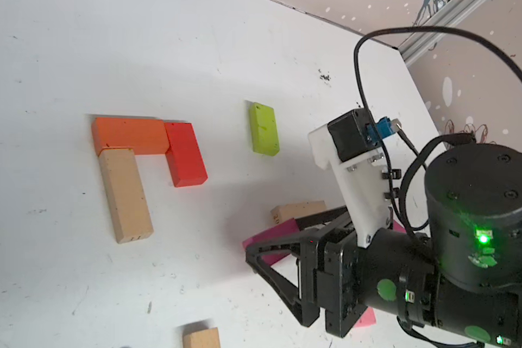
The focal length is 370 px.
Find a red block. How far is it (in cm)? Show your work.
Location: (188, 172)
Endpoints: (175, 122), (192, 185)
Size in pixels = √((192 − 175)² + (185 − 122)²) = 65 px
Real size ≈ 6.3 cm
Depth = focal length × real size / size in pixels = 370 × 6.3 / 65 = 35.9 cm
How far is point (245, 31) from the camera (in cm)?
54.1
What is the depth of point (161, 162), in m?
0.355
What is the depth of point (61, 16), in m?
0.359
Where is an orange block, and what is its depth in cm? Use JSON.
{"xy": [138, 134], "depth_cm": 33.6}
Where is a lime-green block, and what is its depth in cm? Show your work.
Location: (261, 114)
Endpoints: (261, 104), (267, 154)
Size in pixels = √((267 − 261)² + (154 − 104)²) = 50 px
Real size ≈ 6.4 cm
Depth = focal length × real size / size in pixels = 370 × 6.4 / 50 = 47.4 cm
